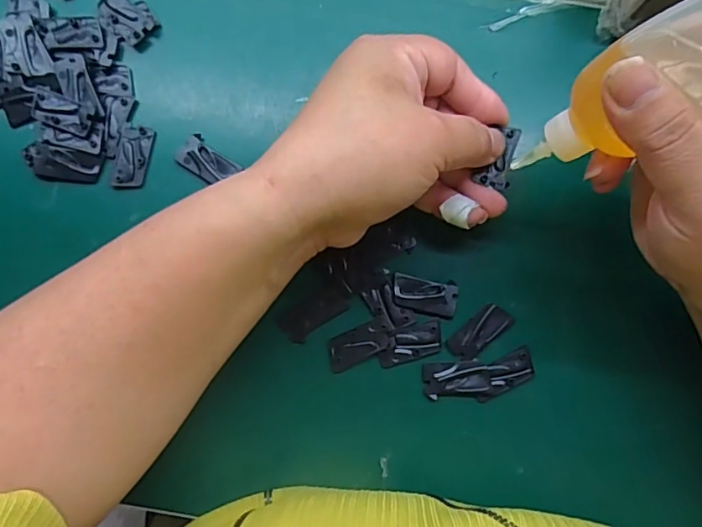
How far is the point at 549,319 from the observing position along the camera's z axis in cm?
28.1

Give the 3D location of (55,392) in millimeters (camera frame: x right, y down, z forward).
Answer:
(-113, 49, 207)

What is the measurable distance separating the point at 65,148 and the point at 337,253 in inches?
6.06

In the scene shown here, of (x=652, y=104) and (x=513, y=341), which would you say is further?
(x=513, y=341)

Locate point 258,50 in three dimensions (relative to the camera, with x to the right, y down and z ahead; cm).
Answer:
(-5.0, -11.5, 29.3)

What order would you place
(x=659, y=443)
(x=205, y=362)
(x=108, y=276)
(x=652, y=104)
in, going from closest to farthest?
(x=652, y=104), (x=108, y=276), (x=205, y=362), (x=659, y=443)

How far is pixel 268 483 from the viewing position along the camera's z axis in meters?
0.282

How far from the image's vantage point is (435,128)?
21.7cm

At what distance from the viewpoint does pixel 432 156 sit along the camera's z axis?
0.218 metres

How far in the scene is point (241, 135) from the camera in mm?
289

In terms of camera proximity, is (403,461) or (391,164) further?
(403,461)

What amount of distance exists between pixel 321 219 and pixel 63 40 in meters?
0.189

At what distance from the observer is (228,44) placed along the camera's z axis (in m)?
0.295

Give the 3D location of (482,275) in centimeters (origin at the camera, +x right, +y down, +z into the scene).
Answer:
(7.0, 0.6, 28.6)

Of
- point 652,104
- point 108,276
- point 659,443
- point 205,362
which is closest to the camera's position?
point 652,104

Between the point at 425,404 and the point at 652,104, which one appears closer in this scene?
the point at 652,104

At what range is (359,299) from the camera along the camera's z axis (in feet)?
0.933

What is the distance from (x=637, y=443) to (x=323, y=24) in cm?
27.2

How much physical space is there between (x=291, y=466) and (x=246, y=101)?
0.196 metres

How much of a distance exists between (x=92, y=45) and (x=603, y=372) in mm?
317

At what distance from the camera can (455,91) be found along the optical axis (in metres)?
0.256

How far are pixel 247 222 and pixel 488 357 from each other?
14.7cm

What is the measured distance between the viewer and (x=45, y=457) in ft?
0.683
